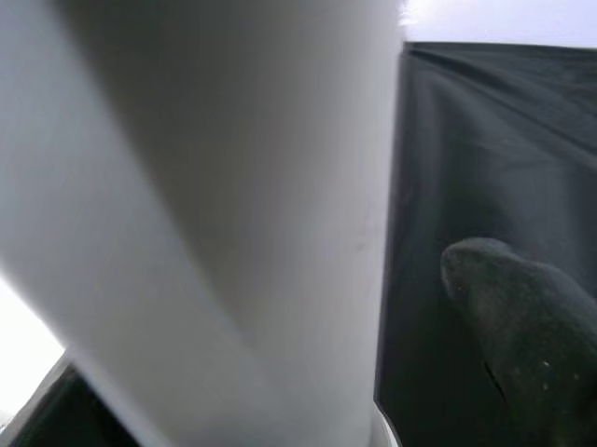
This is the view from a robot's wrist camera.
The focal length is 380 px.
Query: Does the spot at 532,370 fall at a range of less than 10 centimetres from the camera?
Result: Yes.
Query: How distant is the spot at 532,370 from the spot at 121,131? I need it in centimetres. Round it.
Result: 9 centimetres.
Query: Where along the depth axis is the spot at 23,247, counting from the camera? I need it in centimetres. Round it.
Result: 8 centimetres.
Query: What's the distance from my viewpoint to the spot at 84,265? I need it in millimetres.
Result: 83 millimetres.
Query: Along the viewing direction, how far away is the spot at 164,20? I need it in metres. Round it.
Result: 0.09 metres.
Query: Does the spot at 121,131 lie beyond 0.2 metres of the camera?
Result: No.
